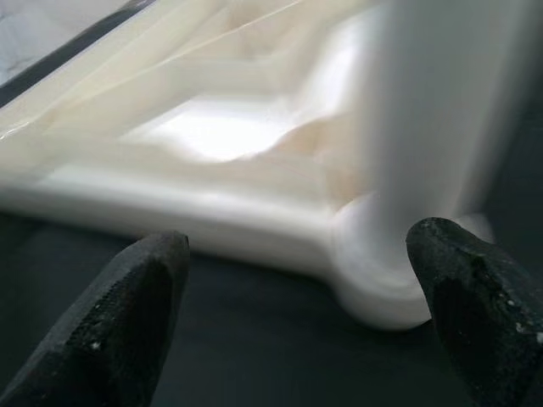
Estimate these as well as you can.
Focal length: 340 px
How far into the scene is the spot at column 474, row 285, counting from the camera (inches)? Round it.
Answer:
Depth: 3 in.
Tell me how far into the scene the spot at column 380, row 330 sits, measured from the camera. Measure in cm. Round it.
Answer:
Roughly 14 cm from the viewpoint.
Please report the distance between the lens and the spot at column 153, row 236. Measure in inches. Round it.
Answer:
Its depth is about 4 in.
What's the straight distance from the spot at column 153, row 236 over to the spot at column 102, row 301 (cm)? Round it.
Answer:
Roughly 3 cm in a straight line.
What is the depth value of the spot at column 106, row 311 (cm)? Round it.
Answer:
6 cm or so.
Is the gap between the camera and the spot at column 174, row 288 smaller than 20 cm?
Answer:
yes
